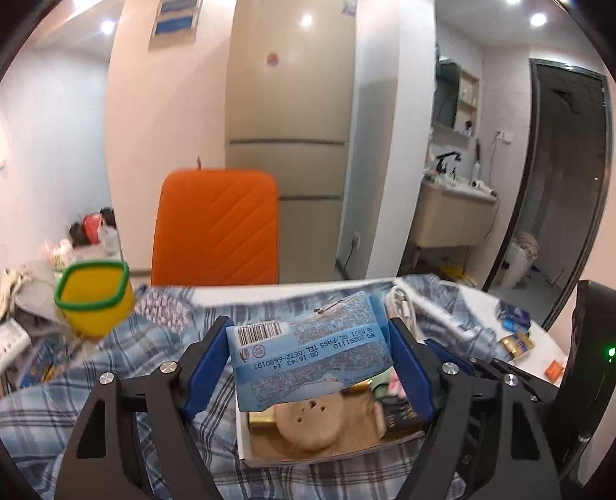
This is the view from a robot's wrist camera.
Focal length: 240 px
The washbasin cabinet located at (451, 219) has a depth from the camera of 1320mm.
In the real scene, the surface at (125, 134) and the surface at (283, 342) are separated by 1676mm, point to point.
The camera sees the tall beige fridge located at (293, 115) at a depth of 816mm.
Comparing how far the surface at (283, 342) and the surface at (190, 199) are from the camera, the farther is the surface at (190, 199).
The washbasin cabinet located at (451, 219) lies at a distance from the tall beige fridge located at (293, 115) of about 1154mm.
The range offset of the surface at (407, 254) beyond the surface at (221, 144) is 679mm.
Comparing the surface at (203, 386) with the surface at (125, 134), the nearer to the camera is the surface at (203, 386).
